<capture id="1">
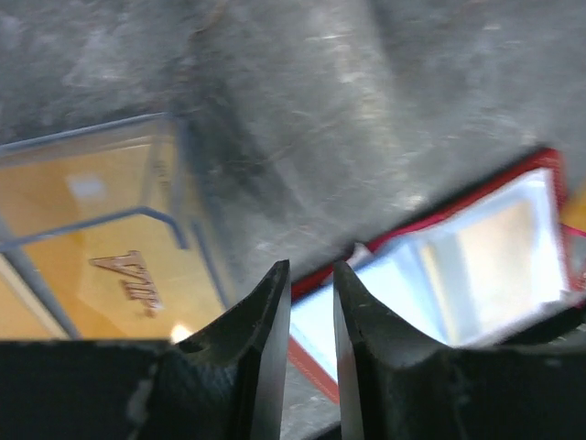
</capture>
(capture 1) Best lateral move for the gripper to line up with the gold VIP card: left.
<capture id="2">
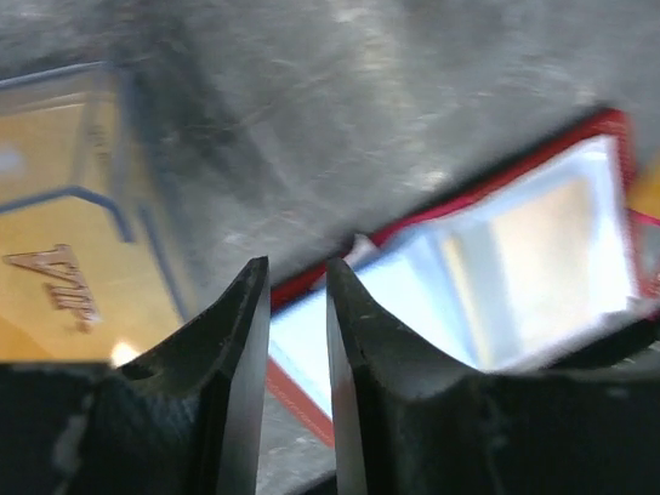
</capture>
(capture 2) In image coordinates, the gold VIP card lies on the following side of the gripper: left.
